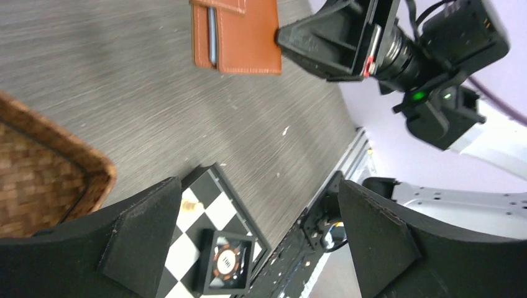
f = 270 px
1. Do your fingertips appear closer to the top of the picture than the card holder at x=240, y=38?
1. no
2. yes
1.
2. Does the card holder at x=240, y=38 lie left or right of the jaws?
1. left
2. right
1.
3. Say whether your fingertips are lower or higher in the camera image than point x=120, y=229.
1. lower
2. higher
2.
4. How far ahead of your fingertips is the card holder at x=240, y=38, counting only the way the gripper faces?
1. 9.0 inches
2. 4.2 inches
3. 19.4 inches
2.
